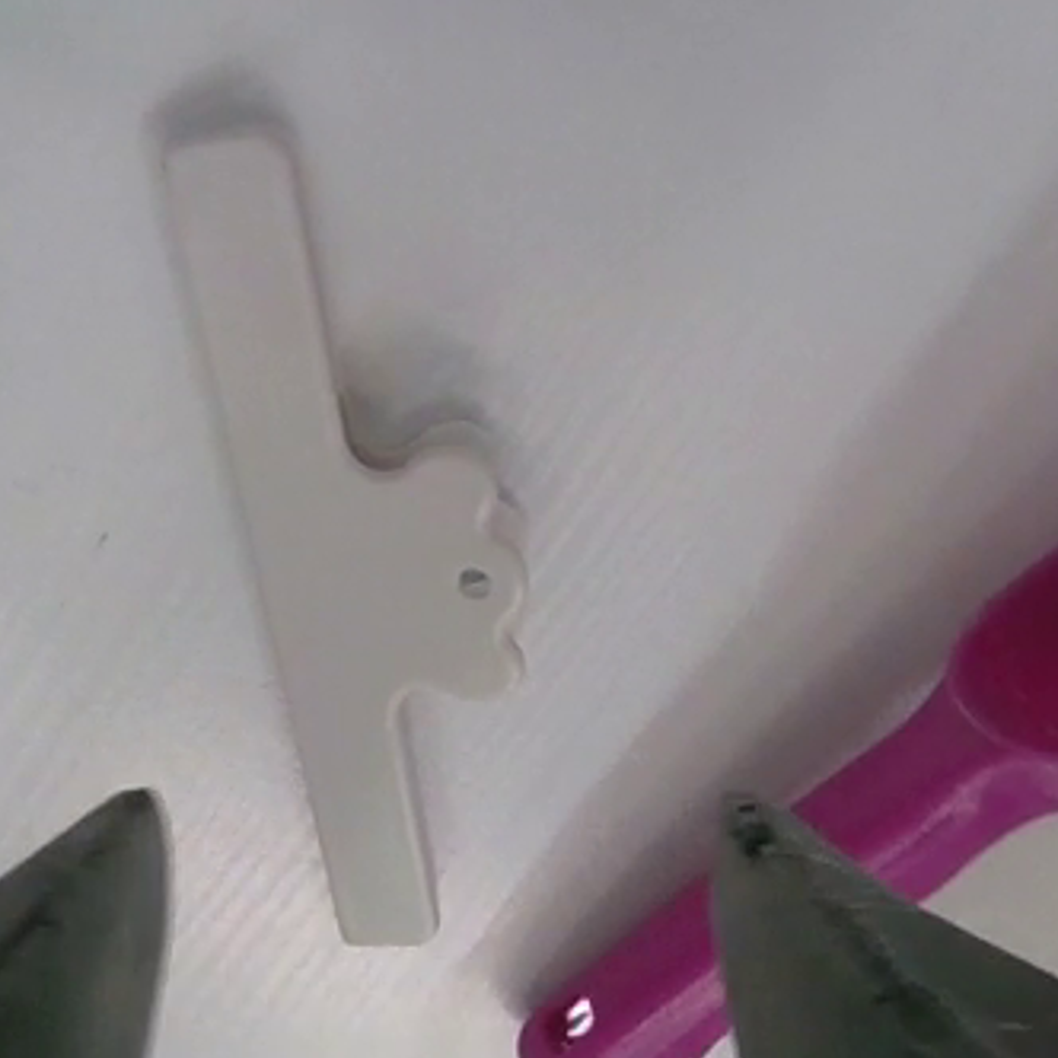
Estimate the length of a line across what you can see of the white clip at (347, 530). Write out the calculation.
Real size ≈ 4.4 cm
Endpoints: (251, 554), (499, 494)
Size in the image = √((499 − 251)² + (554 − 494)²) = 255 px
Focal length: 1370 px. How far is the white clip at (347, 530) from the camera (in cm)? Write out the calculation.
Depth = focal length × real size ÷ size in the image = 1370 × 4.4 ÷ 255 = 23.6 cm
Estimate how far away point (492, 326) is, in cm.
23.0
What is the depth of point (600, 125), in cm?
22.0
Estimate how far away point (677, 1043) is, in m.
0.266
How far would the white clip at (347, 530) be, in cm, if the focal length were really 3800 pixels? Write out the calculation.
Depth = focal length × real size ÷ size in the image = 3800 × 4.4 ÷ 255 = 65.6 cm
